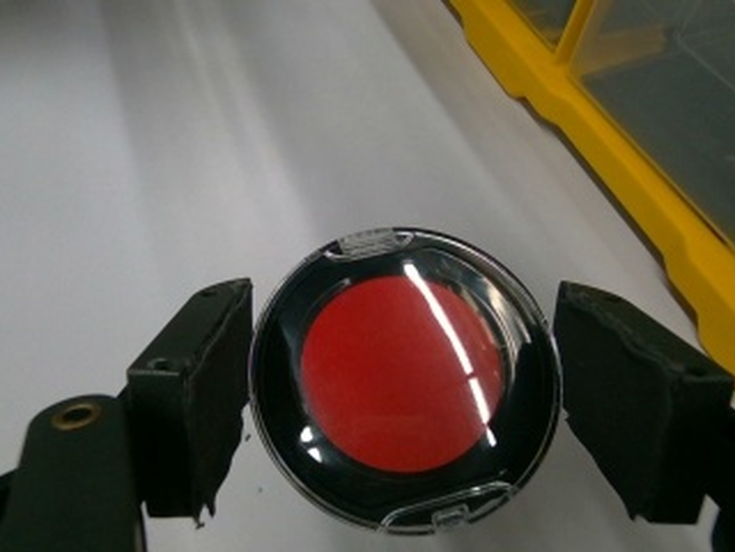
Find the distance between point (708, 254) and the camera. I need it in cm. 18.2 cm
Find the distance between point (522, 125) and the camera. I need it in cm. 24.3 cm
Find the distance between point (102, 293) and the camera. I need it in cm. 19.0 cm
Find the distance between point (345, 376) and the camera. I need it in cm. 8.3 cm
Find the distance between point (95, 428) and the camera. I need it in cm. 6.1 cm
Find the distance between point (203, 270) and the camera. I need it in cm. 19.7 cm
